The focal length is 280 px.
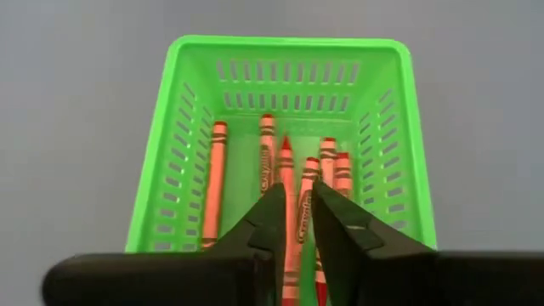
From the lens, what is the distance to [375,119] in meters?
0.149

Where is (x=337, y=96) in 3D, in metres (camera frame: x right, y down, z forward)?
(0.039, -0.032, 0.160)

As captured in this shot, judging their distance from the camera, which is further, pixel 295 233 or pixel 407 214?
pixel 295 233

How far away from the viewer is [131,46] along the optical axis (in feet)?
0.688

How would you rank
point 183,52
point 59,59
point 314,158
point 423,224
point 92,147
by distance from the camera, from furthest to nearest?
point 59,59, point 92,147, point 314,158, point 183,52, point 423,224

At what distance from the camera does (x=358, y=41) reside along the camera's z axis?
0.131m

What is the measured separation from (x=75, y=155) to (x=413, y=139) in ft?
0.658

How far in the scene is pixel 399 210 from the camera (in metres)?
0.123

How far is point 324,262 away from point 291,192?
72mm

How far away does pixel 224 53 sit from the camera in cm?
13.8

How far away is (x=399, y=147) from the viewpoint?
0.124m

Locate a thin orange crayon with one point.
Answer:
(289,189)

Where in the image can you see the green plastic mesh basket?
(285, 69)

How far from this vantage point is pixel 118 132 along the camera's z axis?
18.6cm

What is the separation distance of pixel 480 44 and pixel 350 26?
3.67 inches

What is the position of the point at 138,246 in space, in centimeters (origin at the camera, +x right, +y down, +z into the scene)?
(-5.0, 3.6, 10.4)

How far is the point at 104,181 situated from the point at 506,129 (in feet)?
0.847

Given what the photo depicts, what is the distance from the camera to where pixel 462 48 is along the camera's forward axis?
197mm

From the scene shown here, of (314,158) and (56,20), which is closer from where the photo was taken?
(314,158)
